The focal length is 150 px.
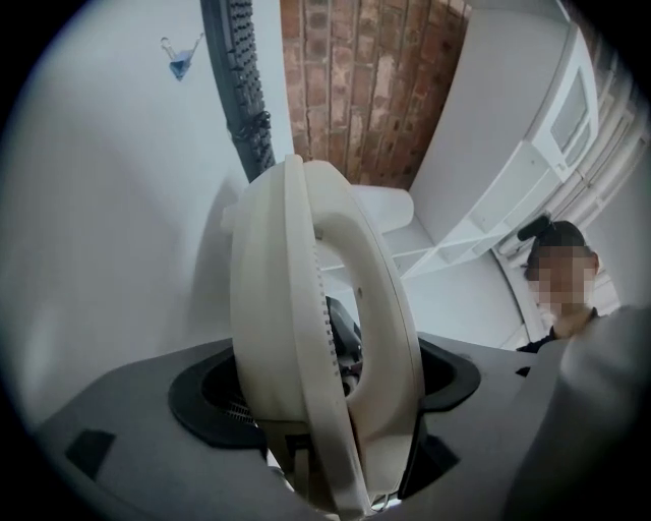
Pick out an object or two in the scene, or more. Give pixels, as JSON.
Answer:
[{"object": "telephone", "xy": [295, 337]}, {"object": "person", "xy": [559, 284]}]

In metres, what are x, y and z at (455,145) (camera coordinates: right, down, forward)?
(0.343, -0.314, 0.295)

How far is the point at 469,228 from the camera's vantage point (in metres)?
0.516

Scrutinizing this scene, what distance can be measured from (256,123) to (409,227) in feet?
1.731

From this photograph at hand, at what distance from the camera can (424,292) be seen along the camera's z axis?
3.400 ft

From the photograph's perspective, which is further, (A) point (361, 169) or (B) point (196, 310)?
(A) point (361, 169)

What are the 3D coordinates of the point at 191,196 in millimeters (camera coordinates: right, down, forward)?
(-117, -53, 100)

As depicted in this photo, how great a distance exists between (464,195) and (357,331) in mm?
440

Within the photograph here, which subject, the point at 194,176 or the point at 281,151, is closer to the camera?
the point at 194,176

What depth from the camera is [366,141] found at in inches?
16.42

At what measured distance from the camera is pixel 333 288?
68.4cm

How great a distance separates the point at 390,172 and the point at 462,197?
292mm

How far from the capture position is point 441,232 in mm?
435

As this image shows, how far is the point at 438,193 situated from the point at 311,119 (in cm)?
43.8

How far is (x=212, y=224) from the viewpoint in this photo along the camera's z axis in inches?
5.20

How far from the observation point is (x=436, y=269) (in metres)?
0.759

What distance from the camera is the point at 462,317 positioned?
3.086ft
